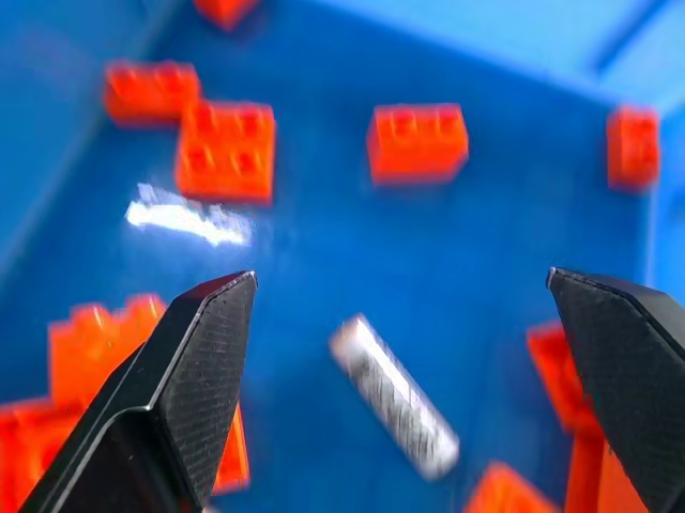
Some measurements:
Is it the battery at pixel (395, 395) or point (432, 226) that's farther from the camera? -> Point (432, 226)
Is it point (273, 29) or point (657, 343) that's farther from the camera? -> Point (273, 29)
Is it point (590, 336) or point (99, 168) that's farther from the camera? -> Point (99, 168)
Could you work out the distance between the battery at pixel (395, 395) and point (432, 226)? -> 6.7 cm
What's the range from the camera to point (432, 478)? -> 13.6 cm
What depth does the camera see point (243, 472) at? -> 12.2 cm
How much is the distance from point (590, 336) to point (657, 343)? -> 2.0 cm
